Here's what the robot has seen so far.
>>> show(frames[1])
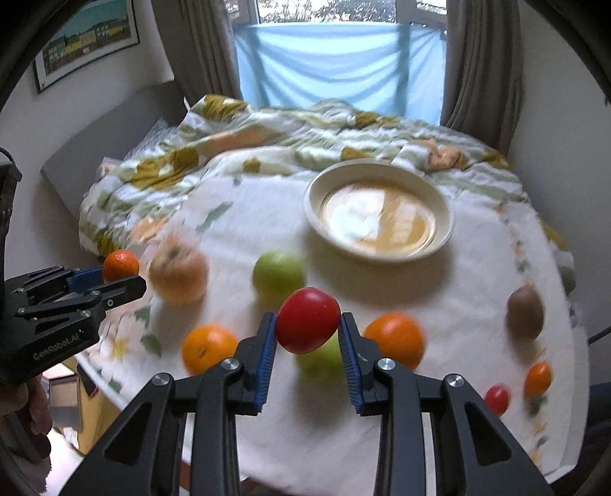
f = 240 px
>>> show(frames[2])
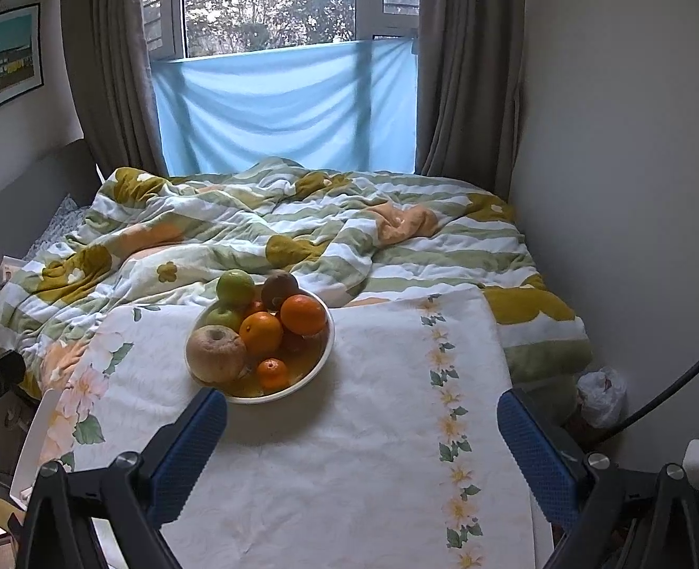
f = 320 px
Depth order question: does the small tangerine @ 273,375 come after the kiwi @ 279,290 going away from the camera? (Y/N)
N

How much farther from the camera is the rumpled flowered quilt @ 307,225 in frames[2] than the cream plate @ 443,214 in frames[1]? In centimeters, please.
73.5 cm

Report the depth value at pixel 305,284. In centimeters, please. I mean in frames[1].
about 23.0 cm

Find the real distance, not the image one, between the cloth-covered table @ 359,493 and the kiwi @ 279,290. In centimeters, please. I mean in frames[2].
about 26.4 cm

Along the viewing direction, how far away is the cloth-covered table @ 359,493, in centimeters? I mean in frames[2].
about 27.5 cm

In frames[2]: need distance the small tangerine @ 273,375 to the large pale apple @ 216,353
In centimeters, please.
about 7.0 cm

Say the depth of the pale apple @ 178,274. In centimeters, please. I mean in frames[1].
about 21.0 cm

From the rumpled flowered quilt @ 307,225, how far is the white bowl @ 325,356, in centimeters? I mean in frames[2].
about 70.2 cm

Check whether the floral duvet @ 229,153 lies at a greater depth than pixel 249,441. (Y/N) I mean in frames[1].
Y

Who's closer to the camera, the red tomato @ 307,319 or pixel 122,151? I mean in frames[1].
the red tomato @ 307,319

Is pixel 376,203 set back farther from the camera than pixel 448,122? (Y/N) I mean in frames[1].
N

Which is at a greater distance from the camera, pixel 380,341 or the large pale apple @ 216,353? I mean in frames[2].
pixel 380,341

